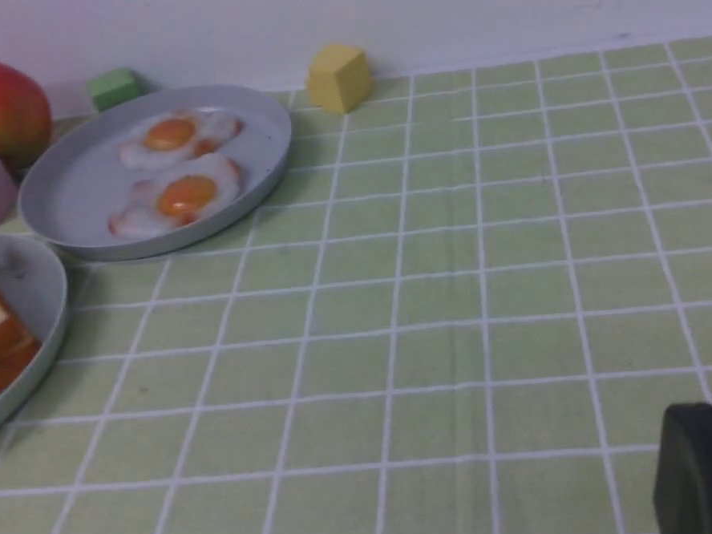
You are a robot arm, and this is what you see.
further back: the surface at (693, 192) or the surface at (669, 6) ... the surface at (669, 6)
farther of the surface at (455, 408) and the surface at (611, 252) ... the surface at (611, 252)
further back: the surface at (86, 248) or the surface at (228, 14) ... the surface at (228, 14)
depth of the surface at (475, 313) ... 37.1 centimeters
